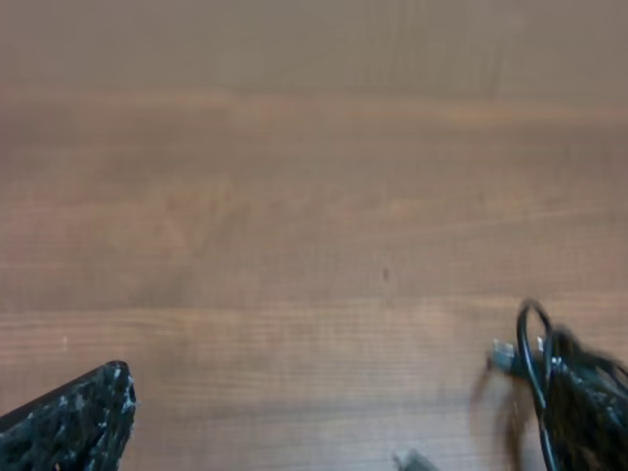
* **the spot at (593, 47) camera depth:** 56.0cm
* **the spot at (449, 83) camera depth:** 58.6cm
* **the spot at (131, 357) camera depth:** 26.1cm
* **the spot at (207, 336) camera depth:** 27.3cm
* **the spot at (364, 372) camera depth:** 25.5cm
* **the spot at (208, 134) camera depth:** 48.0cm
